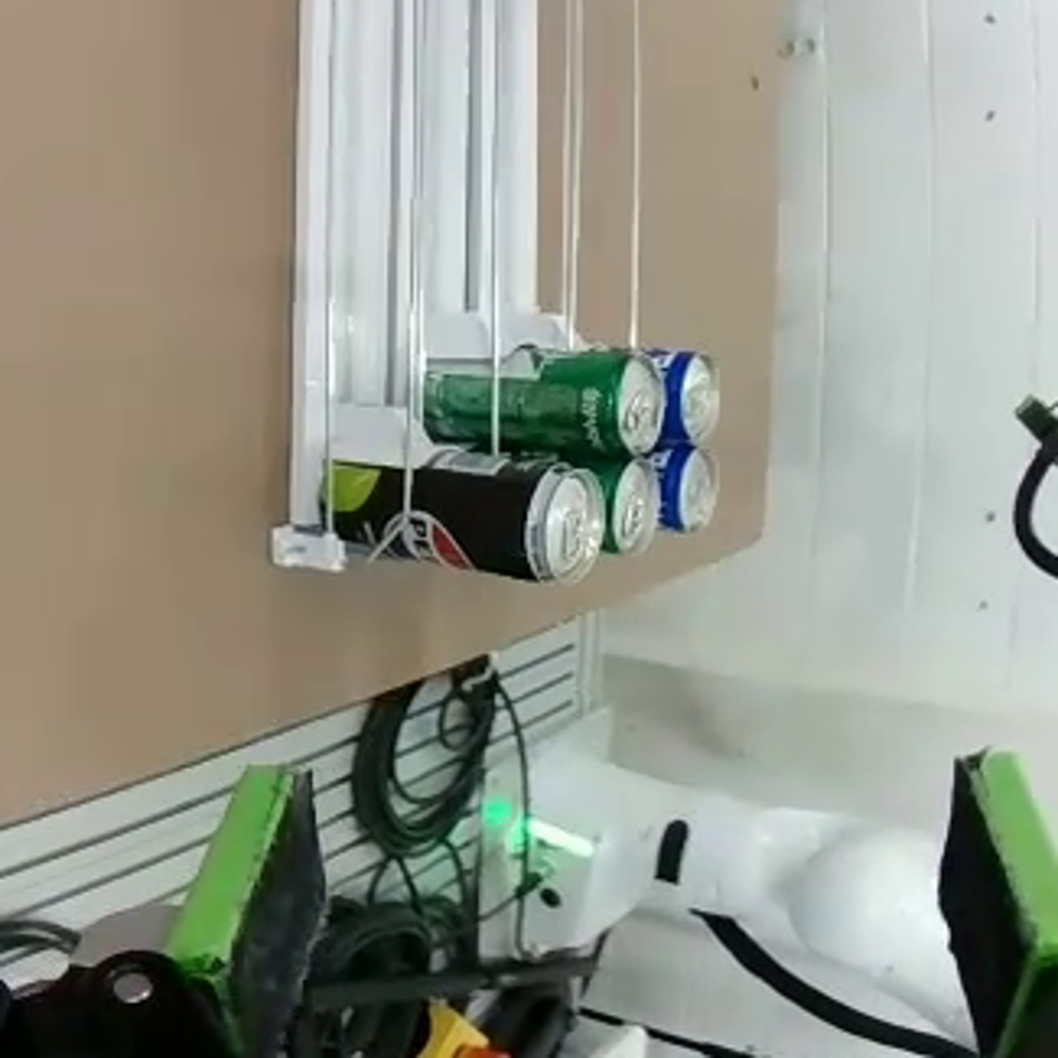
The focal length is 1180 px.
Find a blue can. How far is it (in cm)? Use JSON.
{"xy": [688, 473], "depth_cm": 65.0}
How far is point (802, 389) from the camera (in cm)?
211.3
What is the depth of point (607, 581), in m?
0.880
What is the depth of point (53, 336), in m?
0.466
